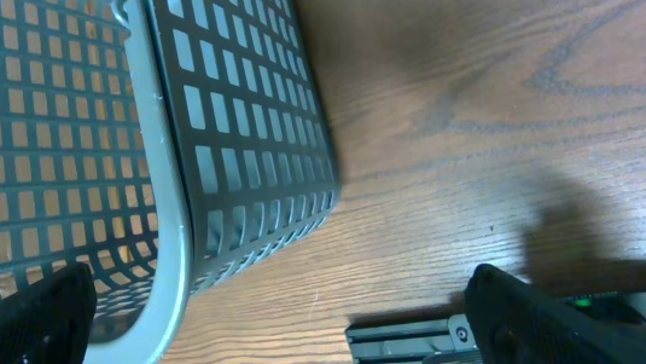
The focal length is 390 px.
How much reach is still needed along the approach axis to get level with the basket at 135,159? 35 centimeters
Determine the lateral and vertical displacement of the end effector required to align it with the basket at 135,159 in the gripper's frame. 17 centimeters left and 15 centimeters down
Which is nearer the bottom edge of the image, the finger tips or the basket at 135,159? the finger tips
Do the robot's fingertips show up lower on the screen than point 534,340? no
